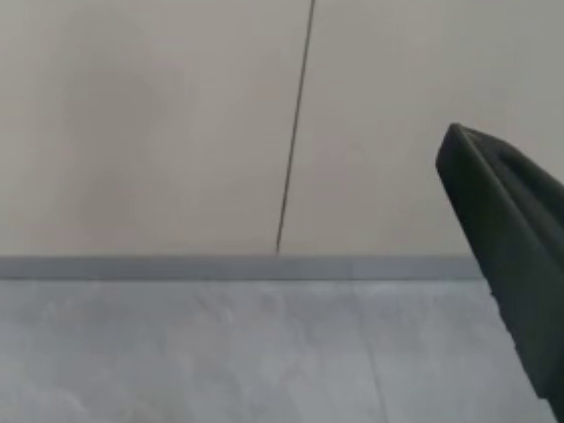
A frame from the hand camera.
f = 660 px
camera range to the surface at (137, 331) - 881mm
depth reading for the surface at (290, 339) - 907mm
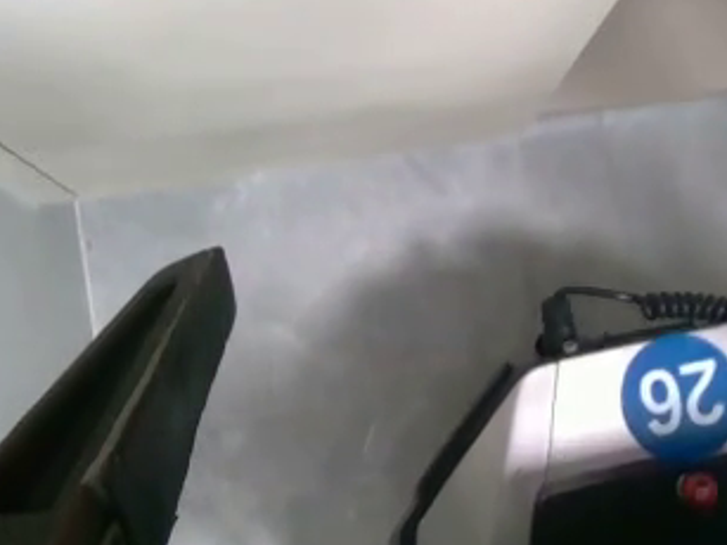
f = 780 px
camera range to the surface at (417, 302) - 807mm
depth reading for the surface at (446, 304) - 807mm
